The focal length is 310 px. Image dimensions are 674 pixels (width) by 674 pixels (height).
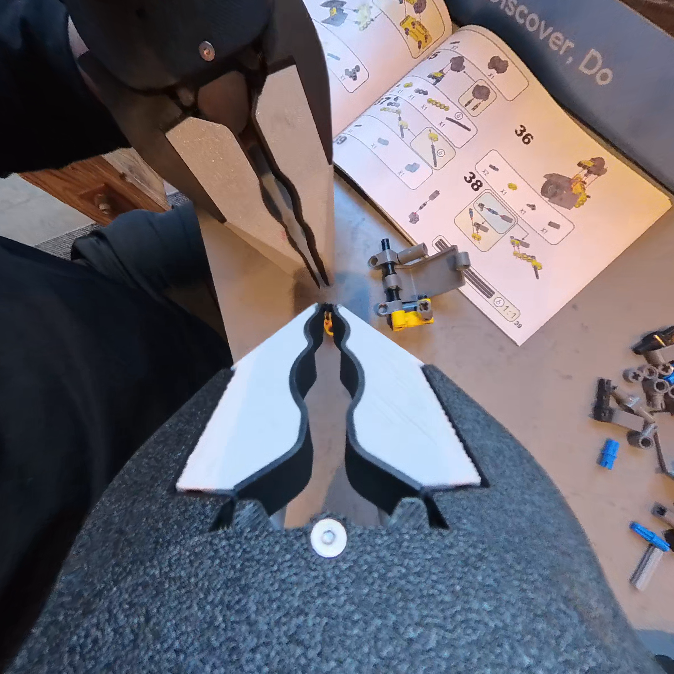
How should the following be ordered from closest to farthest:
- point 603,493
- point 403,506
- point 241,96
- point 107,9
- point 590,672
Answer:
1. point 590,672
2. point 403,506
3. point 107,9
4. point 241,96
5. point 603,493

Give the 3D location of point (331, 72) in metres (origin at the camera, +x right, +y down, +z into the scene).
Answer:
(-0.003, -0.176, 0.208)

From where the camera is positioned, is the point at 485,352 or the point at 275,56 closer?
the point at 275,56

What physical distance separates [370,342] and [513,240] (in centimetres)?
14.6

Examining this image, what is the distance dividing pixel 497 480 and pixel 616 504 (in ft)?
0.562

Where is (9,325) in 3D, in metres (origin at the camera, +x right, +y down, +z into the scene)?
(-0.185, -0.006, 0.172)

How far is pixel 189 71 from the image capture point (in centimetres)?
12.2

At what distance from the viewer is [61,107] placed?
19.3 cm

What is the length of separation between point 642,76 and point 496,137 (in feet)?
0.220

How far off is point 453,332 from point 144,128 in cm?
18.5

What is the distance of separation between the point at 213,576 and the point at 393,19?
29.8cm

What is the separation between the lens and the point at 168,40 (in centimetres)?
11.6

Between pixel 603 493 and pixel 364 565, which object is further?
pixel 603 493

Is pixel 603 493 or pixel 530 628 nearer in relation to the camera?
pixel 530 628

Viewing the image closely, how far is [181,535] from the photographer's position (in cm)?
5.4

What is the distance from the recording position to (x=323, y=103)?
0.141 m

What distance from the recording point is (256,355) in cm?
10.1

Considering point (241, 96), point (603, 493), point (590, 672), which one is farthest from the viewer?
point (603, 493)

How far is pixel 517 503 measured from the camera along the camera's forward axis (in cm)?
6.1

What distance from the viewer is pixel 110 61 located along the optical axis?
0.114 meters

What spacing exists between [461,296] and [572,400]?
0.087 meters

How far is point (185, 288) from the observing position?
0.344m

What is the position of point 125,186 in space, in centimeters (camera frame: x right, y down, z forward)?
(-56.0, -39.8, 81.5)
